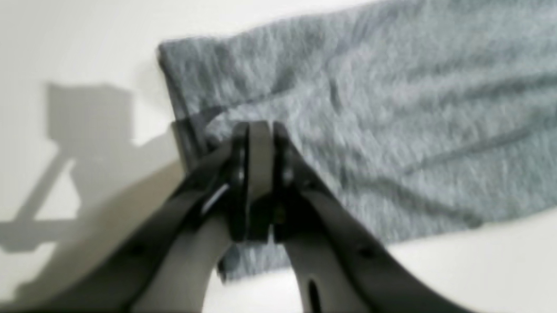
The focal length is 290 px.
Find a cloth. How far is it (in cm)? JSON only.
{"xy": [422, 87], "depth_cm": 18.8}
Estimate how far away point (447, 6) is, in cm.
19.1
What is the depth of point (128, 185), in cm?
16.2
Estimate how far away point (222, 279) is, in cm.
17.1
